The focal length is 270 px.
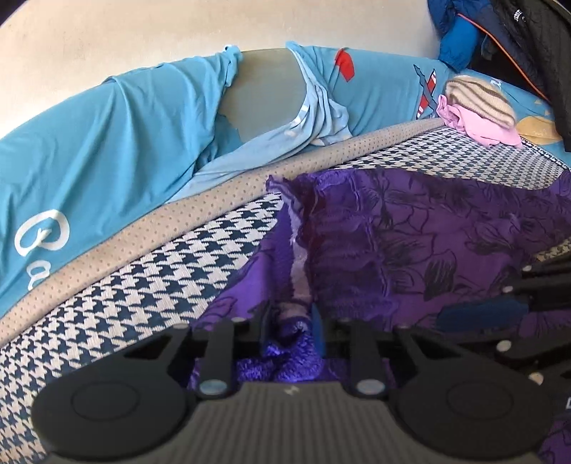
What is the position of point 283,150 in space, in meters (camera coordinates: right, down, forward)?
(-0.010, -0.114, 0.305)

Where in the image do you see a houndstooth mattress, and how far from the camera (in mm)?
(143,286), 205 mm

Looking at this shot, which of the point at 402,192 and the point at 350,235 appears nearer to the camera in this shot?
the point at 350,235

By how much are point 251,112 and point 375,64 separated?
289 millimetres

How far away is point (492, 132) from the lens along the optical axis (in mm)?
451

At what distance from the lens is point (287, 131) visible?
1.037 feet

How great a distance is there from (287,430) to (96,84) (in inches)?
15.12

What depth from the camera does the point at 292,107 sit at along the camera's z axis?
321mm

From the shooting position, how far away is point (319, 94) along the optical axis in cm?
32.5

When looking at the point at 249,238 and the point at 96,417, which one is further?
the point at 249,238

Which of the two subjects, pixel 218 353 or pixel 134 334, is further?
pixel 134 334

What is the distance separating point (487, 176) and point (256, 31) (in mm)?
443

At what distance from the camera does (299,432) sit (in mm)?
44

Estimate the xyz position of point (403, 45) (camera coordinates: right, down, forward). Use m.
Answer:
(0.297, -0.535, 0.512)

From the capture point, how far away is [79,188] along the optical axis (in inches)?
7.82

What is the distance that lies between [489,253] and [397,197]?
114 millimetres

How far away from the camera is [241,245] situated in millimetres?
239

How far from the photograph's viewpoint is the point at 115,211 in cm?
22.9
